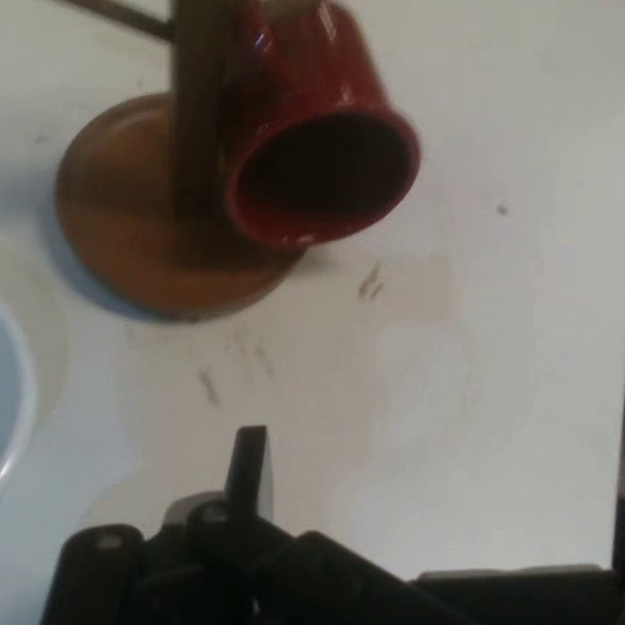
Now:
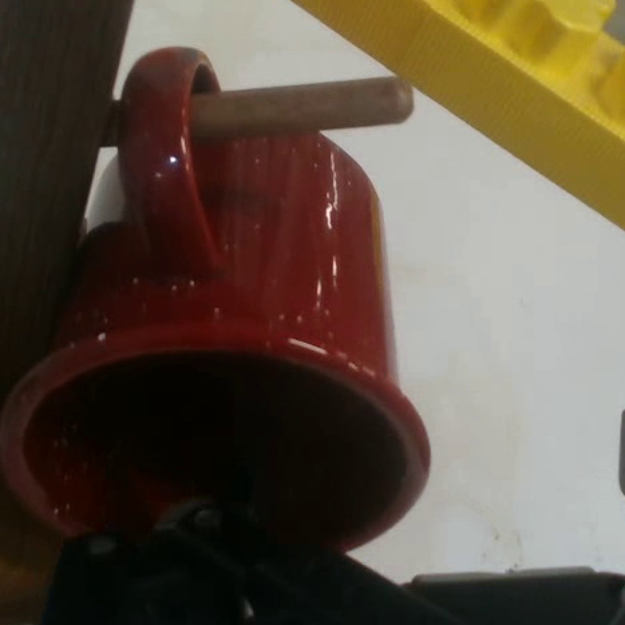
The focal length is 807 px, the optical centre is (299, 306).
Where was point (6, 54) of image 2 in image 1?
[182, 21]
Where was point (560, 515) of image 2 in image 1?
[526, 171]
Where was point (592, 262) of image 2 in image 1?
[517, 1]
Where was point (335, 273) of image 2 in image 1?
[347, 67]
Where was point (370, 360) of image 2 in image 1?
[376, 102]
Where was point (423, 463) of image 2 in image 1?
[417, 143]
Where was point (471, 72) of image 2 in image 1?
out of view
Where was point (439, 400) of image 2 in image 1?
[434, 129]
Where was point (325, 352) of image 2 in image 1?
[355, 104]
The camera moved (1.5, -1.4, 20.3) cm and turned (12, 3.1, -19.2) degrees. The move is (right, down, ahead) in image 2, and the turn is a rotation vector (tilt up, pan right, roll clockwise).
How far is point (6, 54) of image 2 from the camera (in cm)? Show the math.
In image 1: (182, 21)
Lens distortion: small
Without the rotation = (182, 21) rotated by (-12, -3.1, 19.2) degrees = (214, 168)
Shift in x = 214 - 6 = 208 px
Pixels from centre = 214 - 299 = -85 px
Depth = (focal length * move right - pixels from centre * move ahead) / shift = (807 * 1.5 - (-85) * 20.3) / 208 = (1210.5 - (-1725.5)) / 208 = 2936 / 208 = 14.1 cm
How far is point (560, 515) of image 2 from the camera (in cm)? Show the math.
In image 1: (526, 171)
Lens distortion: small
Without the rotation = (526, 171) rotated by (-12, -3.1, 19.2) degrees = (483, 412)
Shift in y = 412 - 515 = -103 px
Pixels from centre = 412 - 306 = 106 px
Depth = (focal length * move down - pixels from centre * move ahead) / shift = (807 * (-1.4) - 106 * 20.3) / (-103) = (-1129.8 - 2151.8) / (-103) = -3281.6 / (-103) = 31.9 cm
